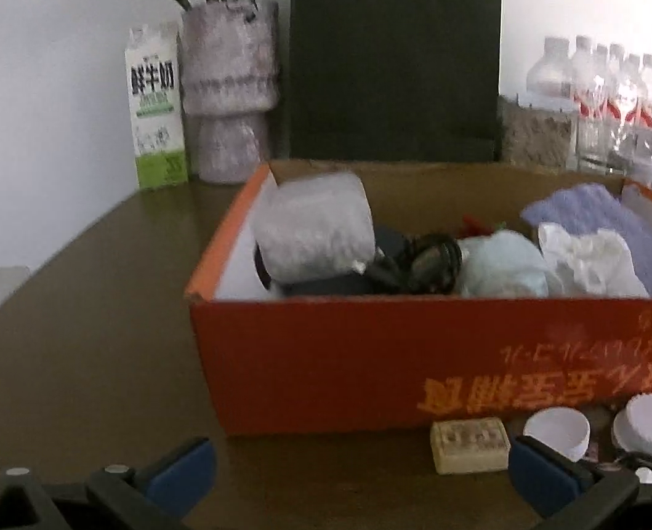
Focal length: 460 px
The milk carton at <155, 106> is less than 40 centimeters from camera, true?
nope
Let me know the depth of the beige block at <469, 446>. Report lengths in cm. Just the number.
17.2
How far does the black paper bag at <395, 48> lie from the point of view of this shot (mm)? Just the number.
510
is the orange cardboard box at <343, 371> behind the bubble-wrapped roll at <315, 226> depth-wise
nope
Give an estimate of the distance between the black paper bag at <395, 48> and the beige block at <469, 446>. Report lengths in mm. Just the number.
480
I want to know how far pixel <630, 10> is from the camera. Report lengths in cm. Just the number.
53.0
